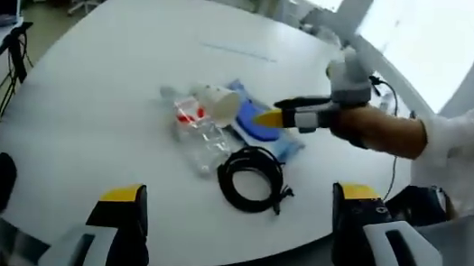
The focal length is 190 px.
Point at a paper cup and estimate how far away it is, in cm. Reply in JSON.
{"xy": [219, 101], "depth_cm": 30.8}
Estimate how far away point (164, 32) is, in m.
0.553
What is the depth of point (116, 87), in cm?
33.2
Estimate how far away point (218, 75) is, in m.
0.479
